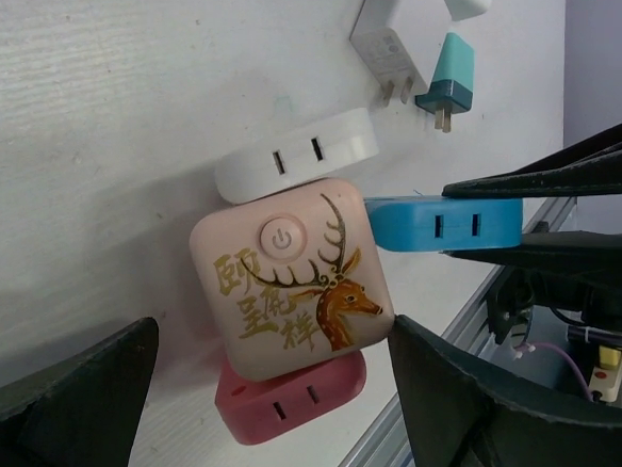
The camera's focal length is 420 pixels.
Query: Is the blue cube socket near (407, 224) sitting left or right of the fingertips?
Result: Right.
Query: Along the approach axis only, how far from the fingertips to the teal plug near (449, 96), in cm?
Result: 18.1 centimeters.
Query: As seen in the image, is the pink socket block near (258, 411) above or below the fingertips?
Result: Below.
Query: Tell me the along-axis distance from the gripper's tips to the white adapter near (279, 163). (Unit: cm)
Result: 2.3 centimeters.
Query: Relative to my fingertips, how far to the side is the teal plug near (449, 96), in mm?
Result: 112 millimeters to the right.
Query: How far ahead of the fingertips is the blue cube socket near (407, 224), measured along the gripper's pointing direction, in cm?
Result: 1.5 centimeters.
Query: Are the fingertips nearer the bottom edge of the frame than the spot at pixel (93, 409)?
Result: No.
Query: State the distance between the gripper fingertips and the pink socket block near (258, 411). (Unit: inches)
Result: 1.2 inches.
